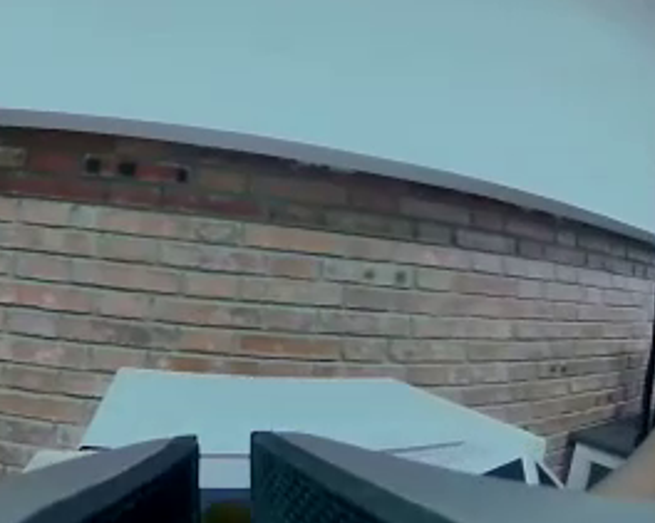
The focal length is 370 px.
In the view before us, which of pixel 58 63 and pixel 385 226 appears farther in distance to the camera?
pixel 385 226

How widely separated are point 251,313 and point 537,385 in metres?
0.94

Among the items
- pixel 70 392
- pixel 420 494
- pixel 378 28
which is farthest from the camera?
pixel 378 28

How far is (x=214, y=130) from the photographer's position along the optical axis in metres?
0.67

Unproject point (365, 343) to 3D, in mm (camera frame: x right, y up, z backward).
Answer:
(94, -193, -901)

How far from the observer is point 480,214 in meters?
1.08

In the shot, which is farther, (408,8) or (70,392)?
(408,8)

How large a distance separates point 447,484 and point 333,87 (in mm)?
822

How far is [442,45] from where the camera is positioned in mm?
939

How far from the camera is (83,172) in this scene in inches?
26.04

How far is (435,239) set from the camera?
1008mm

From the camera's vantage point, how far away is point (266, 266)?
81.4 centimetres

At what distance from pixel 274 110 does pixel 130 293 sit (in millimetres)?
480

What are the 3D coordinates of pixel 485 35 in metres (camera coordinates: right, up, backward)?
(0.489, 0.642, -1.021)

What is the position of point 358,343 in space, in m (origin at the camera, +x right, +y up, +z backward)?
(0.076, -0.191, -0.892)

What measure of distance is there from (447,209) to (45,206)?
3.244 feet

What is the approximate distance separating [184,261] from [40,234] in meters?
0.32

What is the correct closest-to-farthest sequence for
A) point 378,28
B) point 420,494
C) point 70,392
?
point 420,494 < point 70,392 < point 378,28

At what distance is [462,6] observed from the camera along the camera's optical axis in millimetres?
1000

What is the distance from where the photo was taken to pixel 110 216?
2.235 feet

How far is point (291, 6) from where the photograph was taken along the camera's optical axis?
760 millimetres

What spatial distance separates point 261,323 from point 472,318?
23.24 inches

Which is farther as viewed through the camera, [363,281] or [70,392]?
[363,281]
